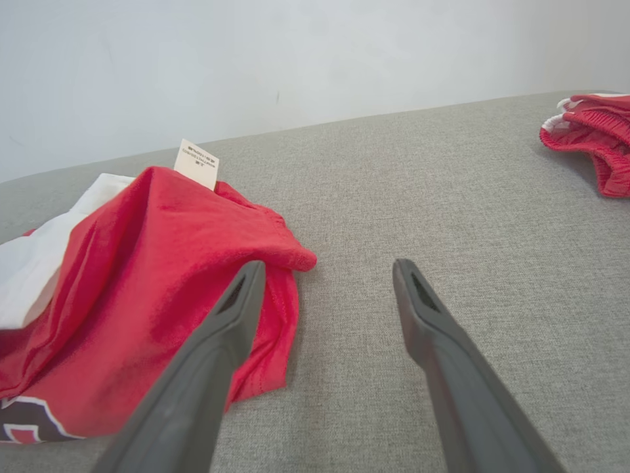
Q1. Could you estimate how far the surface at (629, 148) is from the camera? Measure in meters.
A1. 0.209 meters.

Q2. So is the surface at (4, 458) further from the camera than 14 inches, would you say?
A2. No.

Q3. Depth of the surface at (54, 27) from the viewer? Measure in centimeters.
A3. 58.3 centimeters.

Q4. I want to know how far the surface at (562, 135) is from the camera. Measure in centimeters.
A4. 25.0 centimeters.

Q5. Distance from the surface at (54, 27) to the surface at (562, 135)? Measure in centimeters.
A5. 77.8 centimeters.

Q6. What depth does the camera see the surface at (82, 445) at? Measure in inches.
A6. 6.4 inches.

